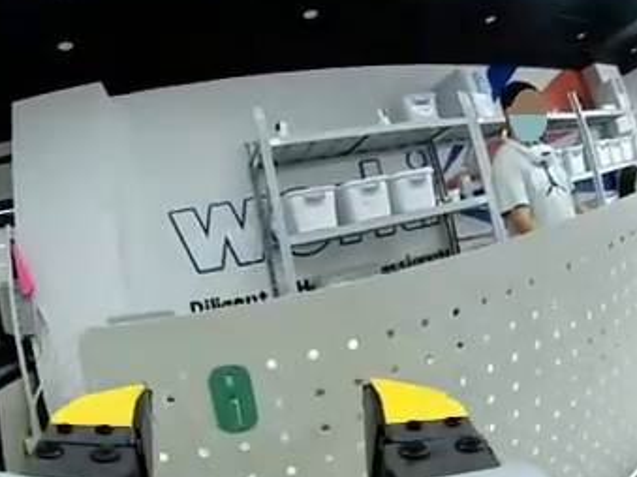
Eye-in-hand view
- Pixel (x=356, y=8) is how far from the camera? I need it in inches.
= 96.8
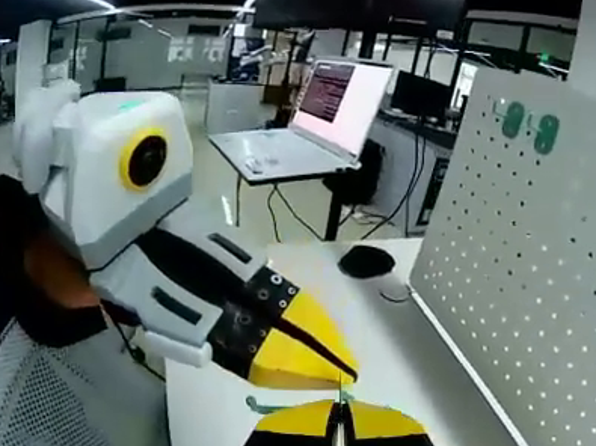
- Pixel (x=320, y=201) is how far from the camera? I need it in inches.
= 107.6
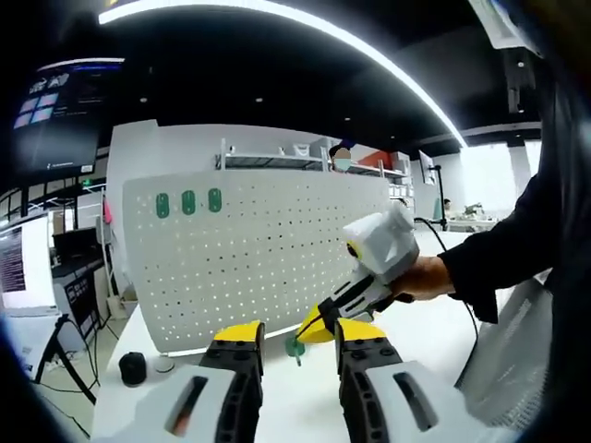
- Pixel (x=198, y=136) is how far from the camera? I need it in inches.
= 96.1
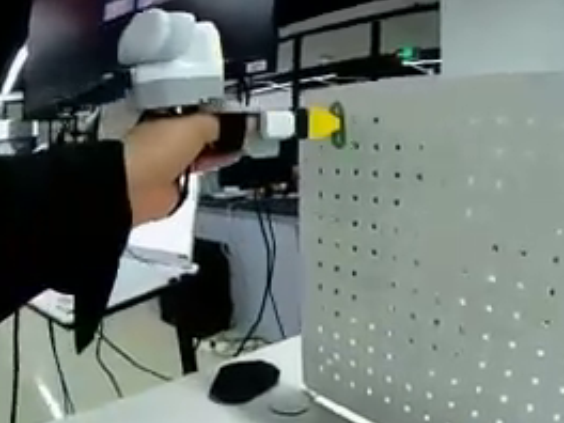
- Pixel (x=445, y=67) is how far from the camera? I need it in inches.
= 112.4
